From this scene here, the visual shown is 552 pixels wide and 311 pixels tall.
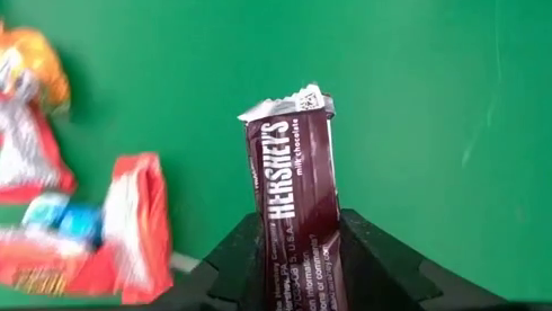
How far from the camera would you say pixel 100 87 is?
7.95 inches

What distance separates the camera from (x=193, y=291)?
0.201 ft

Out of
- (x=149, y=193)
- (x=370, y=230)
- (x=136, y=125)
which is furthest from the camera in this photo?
(x=136, y=125)

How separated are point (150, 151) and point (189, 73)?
0.047m

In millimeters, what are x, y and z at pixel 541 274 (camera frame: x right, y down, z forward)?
(130, 58, 181)

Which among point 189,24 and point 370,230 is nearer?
point 370,230

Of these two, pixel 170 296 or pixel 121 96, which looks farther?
pixel 121 96

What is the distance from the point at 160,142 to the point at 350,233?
13.8 cm

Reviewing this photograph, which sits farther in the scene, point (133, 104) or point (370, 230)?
point (133, 104)

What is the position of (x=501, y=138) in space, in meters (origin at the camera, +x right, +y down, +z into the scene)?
(0.113, -0.009, 0.188)

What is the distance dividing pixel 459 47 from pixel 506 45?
0.023 metres

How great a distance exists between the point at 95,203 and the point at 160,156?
45mm

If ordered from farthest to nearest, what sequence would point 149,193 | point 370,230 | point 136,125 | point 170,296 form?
point 136,125 → point 149,193 → point 370,230 → point 170,296

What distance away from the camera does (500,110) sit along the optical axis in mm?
189

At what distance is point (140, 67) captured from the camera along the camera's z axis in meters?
0.202

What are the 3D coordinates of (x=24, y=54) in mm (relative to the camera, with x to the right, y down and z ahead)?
(-127, -51, 181)

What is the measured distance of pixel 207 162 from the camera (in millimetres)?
195

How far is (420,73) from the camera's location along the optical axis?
0.632 feet

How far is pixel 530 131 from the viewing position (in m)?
0.187

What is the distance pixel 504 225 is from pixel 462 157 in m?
0.039

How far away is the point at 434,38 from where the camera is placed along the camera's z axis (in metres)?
0.194

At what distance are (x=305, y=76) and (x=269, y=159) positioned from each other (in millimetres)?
107

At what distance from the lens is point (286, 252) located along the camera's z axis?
0.093 meters
